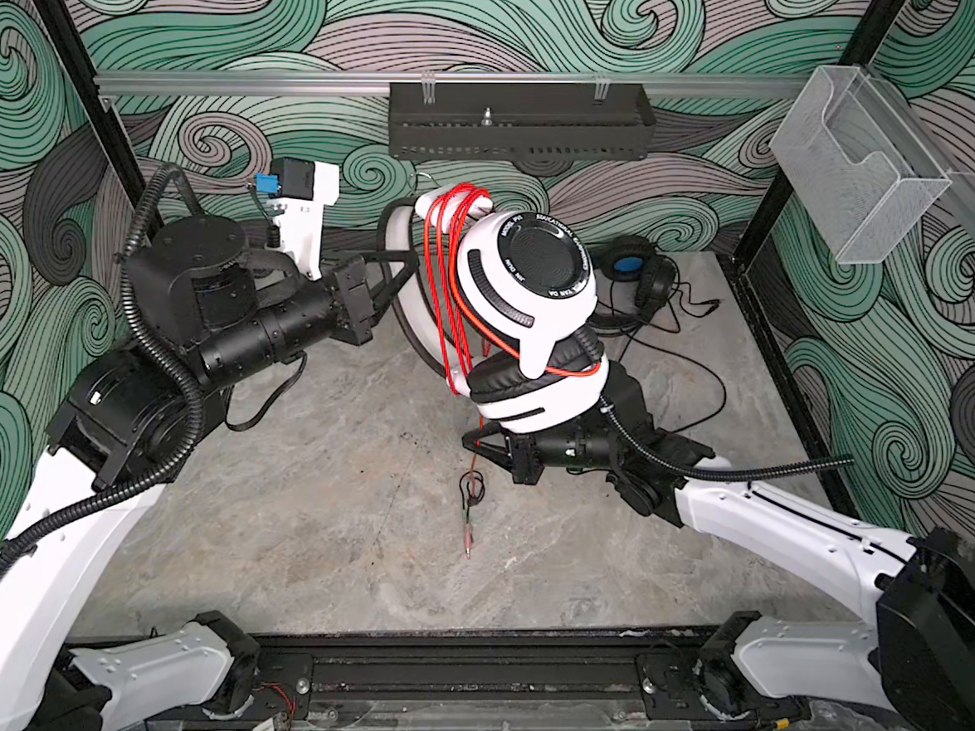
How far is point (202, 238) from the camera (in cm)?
38.0
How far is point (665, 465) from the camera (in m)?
0.588
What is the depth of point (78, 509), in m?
0.359
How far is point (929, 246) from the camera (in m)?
0.827
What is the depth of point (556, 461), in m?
0.691
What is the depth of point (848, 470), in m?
0.979
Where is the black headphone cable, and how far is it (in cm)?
(714, 303), 117.3 cm
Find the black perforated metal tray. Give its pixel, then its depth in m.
(580, 122), 0.992 m
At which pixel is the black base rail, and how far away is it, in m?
(665, 673), 0.748 m
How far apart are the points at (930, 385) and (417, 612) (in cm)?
76.7
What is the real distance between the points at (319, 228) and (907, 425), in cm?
90.3
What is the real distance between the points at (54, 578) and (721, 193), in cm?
121.0
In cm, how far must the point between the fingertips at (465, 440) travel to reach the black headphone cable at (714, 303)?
67.7
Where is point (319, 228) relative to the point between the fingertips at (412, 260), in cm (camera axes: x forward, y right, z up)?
-7.6, -6.9, 1.8
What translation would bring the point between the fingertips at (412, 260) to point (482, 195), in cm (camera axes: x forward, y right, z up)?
-9.8, 5.3, 3.9
